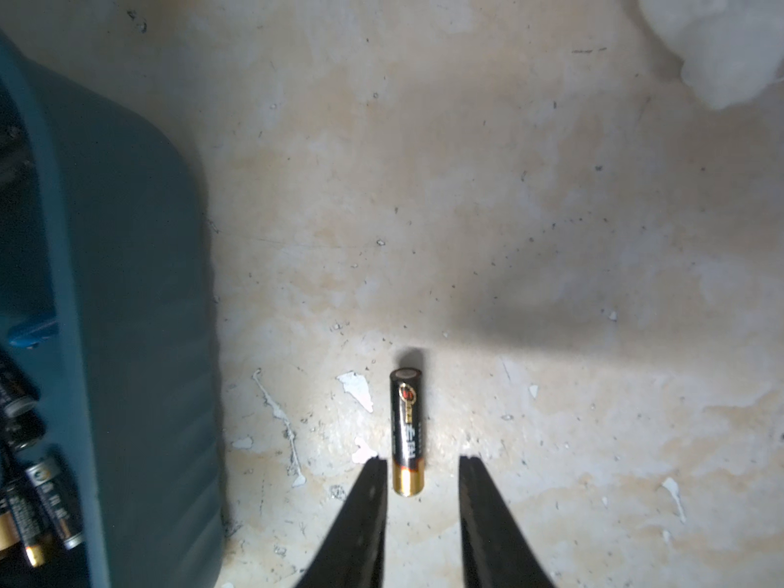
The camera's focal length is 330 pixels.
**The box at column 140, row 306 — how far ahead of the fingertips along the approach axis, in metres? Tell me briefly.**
Looks like 0.028 metres.

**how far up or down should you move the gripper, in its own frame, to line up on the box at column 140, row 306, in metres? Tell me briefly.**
Move the gripper 0.037 metres up.

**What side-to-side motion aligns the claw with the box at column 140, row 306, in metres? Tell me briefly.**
Should be 0.088 metres to the left.

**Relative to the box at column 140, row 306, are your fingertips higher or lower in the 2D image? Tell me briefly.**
The fingertips are lower in the 2D image.

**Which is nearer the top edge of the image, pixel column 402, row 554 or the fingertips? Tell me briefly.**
The fingertips are nearer the top of the image than pixel column 402, row 554.

